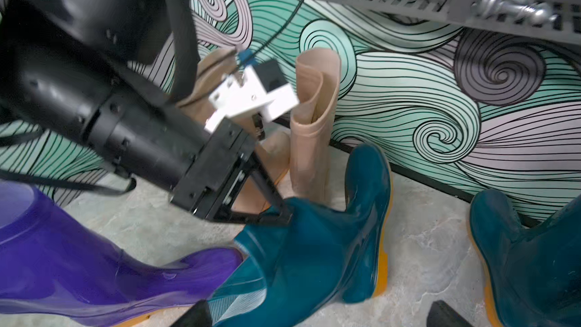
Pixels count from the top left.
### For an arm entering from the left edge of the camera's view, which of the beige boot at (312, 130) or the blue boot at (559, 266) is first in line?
The beige boot

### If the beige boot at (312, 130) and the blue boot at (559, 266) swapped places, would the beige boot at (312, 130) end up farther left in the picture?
No

